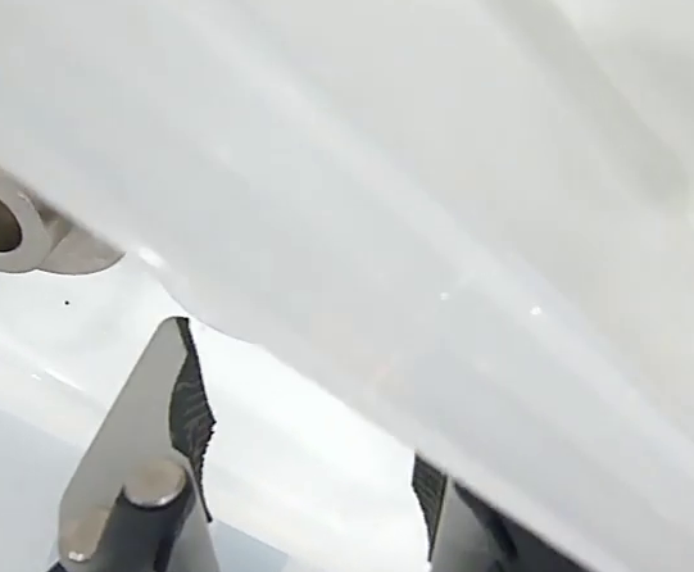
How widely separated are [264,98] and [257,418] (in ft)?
0.394

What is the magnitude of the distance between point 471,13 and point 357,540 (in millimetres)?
215

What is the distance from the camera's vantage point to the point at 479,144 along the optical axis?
13.0cm

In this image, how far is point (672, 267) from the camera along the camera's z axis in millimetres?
141

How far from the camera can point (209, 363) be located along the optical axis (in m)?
0.195

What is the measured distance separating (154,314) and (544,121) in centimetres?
12.1

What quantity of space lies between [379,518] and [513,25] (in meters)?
0.193

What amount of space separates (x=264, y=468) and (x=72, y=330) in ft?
0.282

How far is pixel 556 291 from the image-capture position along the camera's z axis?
145 mm

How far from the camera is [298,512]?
25.0cm

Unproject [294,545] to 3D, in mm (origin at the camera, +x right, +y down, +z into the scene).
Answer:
(-27, 117, 269)

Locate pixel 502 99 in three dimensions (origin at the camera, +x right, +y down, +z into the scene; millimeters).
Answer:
(29, -37, 123)

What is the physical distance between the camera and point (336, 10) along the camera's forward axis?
118 millimetres

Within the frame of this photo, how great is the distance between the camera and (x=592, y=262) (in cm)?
14.3

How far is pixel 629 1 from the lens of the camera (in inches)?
4.22

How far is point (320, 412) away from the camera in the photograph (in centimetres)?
20.3

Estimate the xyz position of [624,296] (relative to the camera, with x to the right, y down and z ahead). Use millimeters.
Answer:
(66, 3, 147)

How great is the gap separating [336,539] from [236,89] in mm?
200
